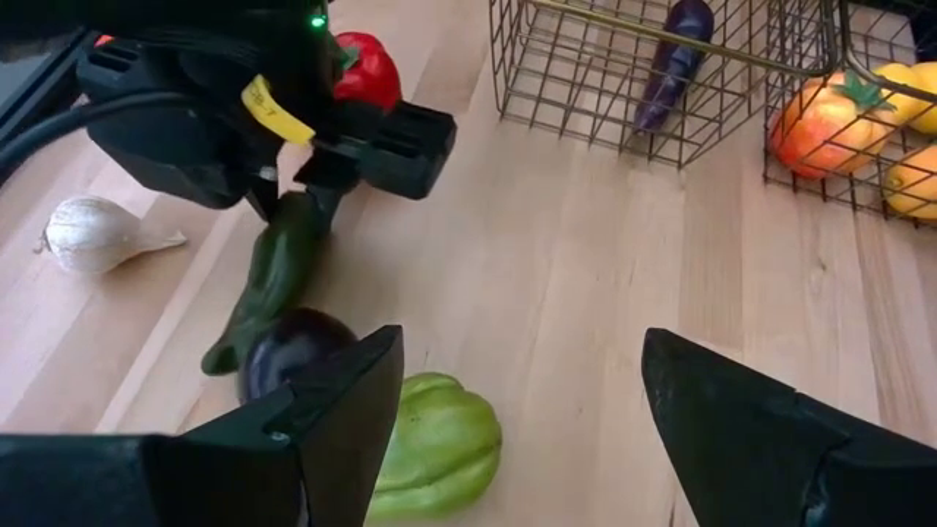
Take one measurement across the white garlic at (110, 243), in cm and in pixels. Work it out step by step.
True size ~ 3.9 cm
Edges: (98, 272), (125, 211)
Size in pixels = sqrt((125 - 98)**2 + (272 - 211)**2) = 67 px
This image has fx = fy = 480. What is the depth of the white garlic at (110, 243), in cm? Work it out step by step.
Depth = focal length * true size / size in pixels = 480 * 3.9 / 67 = 27.9 cm
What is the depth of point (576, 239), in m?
0.344
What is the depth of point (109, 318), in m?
0.287
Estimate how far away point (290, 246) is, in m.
0.280
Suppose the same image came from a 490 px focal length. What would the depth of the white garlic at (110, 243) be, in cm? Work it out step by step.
Depth = focal length * true size / size in pixels = 490 * 3.9 / 67 = 28.5 cm
